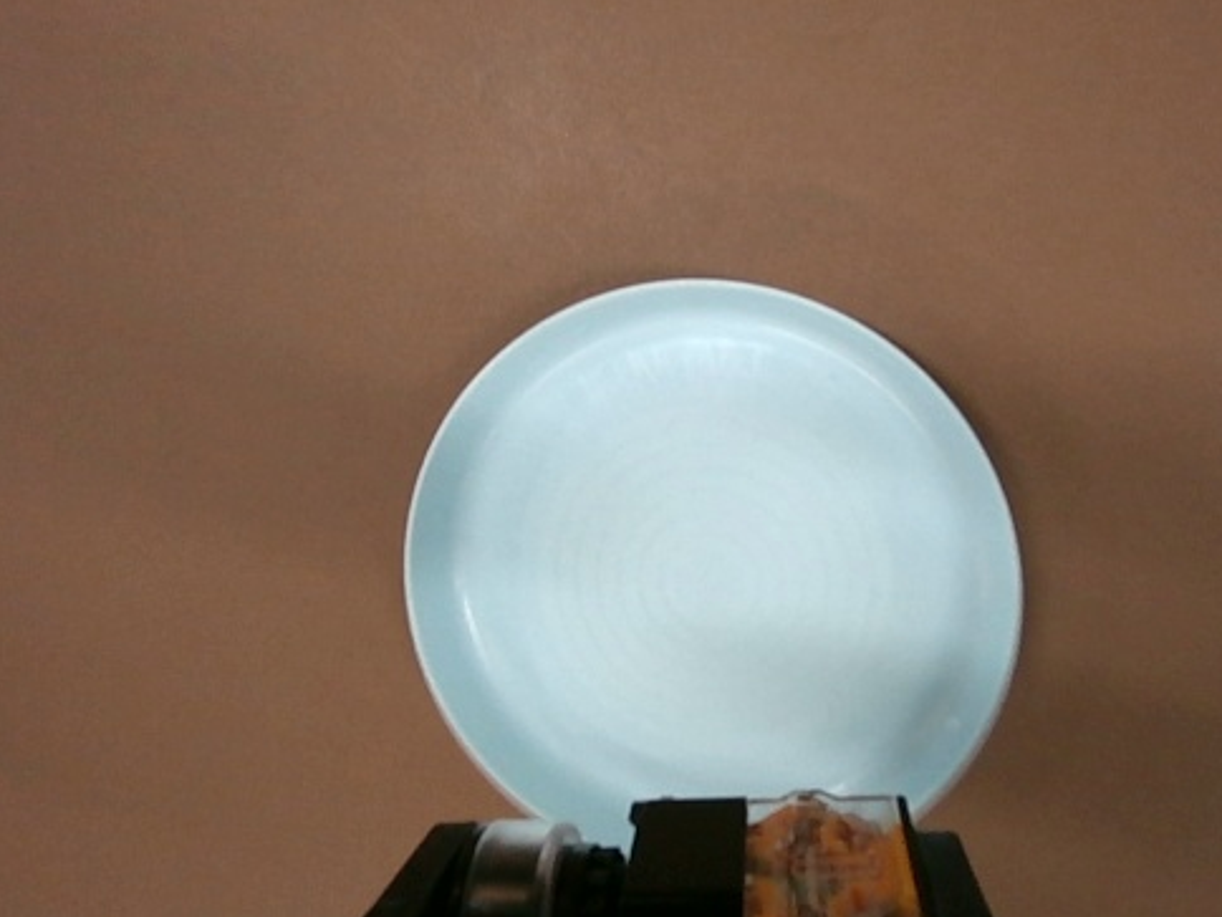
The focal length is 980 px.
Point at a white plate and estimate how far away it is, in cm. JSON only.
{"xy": [710, 544], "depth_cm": 30.4}
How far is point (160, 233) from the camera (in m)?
0.308
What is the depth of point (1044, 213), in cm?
27.5
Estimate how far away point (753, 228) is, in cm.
28.5
